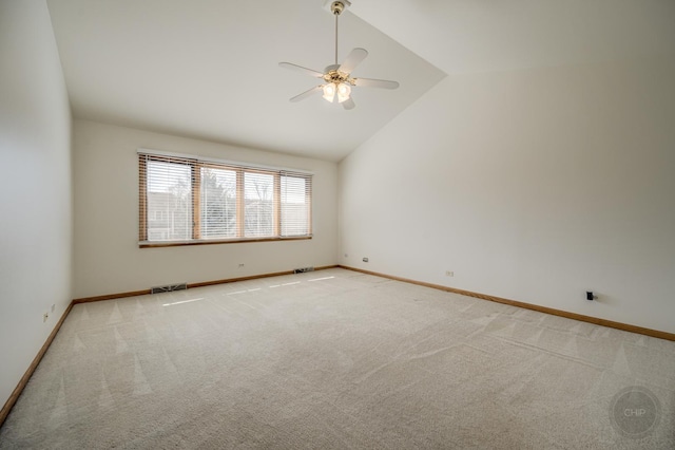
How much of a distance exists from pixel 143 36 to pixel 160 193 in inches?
91.9

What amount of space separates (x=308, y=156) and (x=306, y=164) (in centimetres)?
17

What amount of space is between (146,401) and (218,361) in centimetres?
59

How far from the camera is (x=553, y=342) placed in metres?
2.79

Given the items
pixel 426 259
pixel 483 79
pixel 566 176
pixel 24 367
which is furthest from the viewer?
pixel 426 259

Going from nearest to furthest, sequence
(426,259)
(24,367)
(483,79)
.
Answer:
(24,367) → (483,79) → (426,259)

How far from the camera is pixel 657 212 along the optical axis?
2953 mm

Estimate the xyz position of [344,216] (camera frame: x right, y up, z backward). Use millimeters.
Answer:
(163, 213, -6766)

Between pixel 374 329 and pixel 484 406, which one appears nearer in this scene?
pixel 484 406

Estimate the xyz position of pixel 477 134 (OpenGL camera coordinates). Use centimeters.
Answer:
(211, 136, -430)

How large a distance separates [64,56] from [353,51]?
310 cm

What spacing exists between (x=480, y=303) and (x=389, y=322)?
1614 mm

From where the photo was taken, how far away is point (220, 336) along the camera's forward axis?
289 cm

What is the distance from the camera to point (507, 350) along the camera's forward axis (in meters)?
2.62

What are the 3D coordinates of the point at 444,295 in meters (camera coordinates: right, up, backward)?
(1.67, -1.10, -4.46)

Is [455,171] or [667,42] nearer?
[667,42]

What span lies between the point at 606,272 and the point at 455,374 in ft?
8.15

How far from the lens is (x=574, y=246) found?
11.4 ft

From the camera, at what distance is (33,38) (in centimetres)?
219

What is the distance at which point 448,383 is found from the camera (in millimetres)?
2068

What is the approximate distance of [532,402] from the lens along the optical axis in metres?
1.86

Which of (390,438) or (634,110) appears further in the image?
(634,110)

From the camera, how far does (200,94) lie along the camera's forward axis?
3812 millimetres
